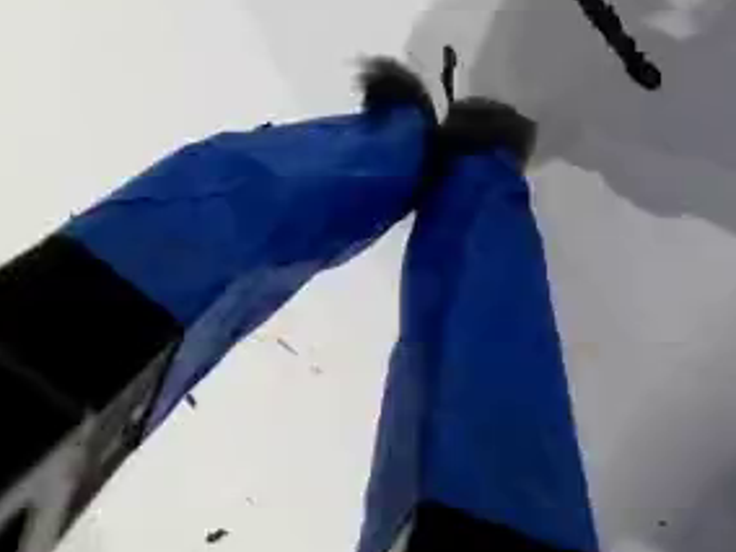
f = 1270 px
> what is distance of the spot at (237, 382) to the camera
roughly 0.250 meters
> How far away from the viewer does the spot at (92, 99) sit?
roughly 0.257 meters
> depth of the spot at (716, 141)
roughly 0.165 meters
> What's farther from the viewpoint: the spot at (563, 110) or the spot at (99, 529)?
the spot at (99, 529)
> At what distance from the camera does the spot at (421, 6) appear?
roughly 0.192 meters
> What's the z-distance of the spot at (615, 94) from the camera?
roughly 0.173 meters
